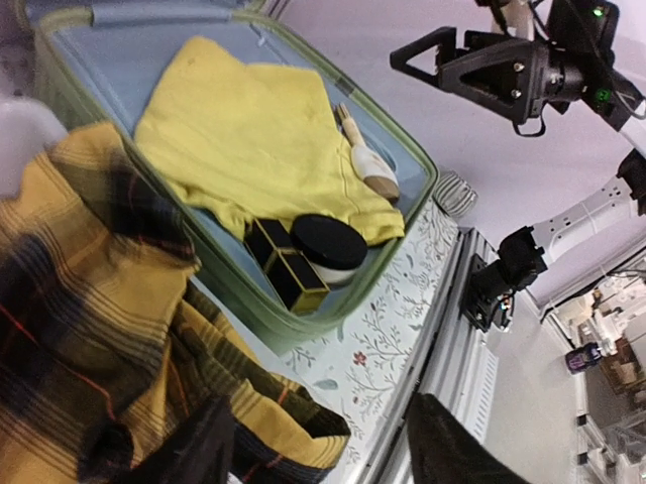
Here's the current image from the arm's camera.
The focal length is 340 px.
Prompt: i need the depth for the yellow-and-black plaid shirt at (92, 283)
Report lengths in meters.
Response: Its depth is about 0.138m.

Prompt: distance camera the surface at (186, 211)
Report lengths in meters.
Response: Roughly 0.191m.

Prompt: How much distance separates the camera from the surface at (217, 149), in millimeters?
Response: Somewhere near 303mm.

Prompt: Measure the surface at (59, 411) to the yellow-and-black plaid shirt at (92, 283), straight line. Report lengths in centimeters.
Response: That's roughly 6.4cm.

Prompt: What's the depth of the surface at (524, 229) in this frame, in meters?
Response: The camera is 0.517m from the surface at (524, 229).

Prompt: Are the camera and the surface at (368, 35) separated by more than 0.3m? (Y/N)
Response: Y

